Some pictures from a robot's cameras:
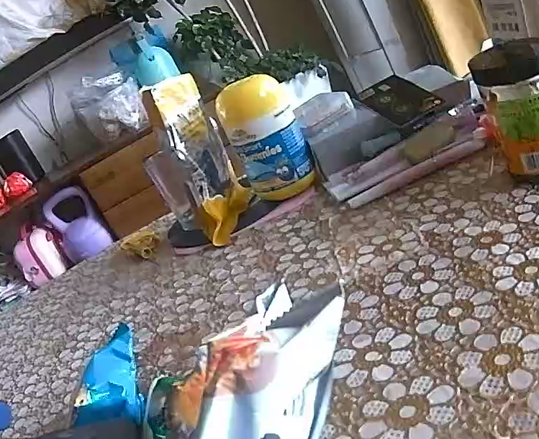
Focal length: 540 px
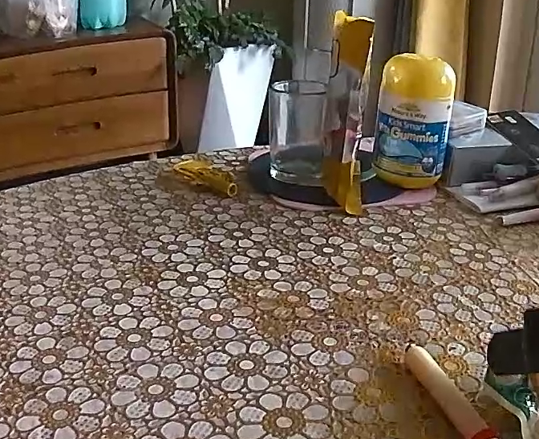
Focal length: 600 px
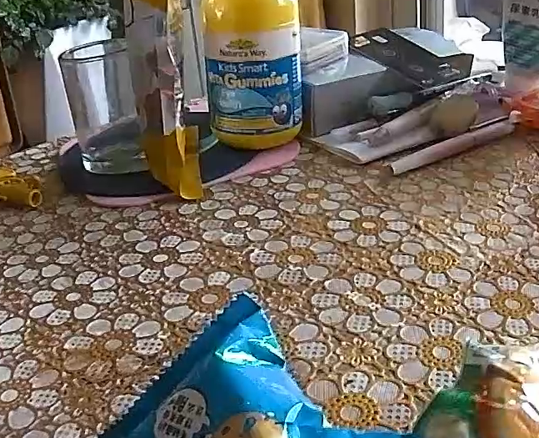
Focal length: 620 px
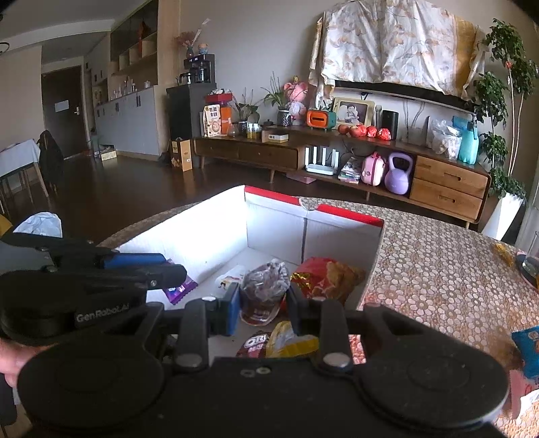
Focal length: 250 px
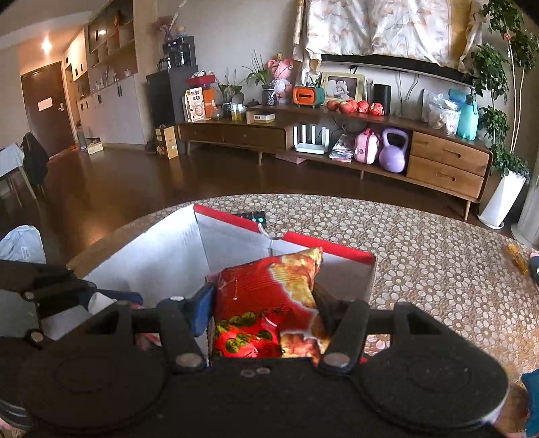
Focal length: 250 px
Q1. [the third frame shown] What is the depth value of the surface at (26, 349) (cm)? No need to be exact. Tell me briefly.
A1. Somewhere near 25 centimeters.

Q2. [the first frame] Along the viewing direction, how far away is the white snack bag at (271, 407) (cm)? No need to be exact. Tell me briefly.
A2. The white snack bag at (271, 407) sits about 13 centimeters away.

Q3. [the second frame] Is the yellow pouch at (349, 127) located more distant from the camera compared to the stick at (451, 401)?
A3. Yes.

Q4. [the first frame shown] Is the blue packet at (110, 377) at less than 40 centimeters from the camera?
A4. Yes.

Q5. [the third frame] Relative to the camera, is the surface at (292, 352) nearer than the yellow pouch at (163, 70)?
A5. Yes.

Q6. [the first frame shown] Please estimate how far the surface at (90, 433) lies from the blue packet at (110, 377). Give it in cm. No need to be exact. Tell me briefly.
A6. Roughly 6 centimeters.

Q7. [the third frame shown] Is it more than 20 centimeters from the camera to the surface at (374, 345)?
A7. Yes.

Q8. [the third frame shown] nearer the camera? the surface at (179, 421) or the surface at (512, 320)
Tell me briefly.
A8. I'd say the surface at (179, 421).

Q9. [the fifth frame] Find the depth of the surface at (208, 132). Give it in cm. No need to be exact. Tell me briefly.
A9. About 202 centimeters from the camera.

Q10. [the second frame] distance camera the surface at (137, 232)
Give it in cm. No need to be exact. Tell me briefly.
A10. Looks like 43 centimeters.

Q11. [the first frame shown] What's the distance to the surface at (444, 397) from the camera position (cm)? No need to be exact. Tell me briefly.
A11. 21 centimeters or so.

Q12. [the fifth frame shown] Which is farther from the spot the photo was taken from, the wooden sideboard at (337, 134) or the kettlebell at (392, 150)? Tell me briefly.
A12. The wooden sideboard, it's more distant.

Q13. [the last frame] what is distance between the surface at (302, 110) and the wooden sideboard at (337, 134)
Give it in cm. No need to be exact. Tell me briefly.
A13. Roughly 30 centimeters in a straight line.

